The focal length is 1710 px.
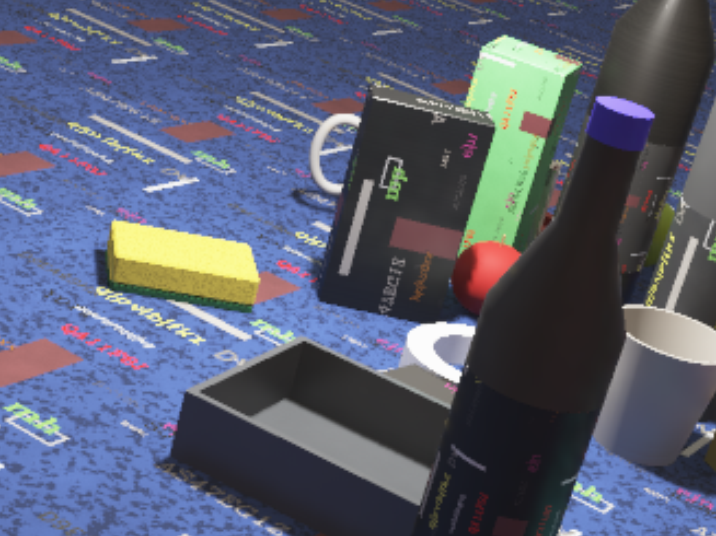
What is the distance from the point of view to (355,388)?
111.5cm

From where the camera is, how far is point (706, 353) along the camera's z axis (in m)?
1.22

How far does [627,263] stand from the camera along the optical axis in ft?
4.73

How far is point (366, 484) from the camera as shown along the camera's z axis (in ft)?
3.17

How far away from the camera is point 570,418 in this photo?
862 mm

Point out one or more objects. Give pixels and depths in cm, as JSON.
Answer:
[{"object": "box", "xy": [403, 204], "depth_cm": 128.9}, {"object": "tray", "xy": [329, 421], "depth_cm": 112.1}]

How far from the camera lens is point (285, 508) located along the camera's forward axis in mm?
997
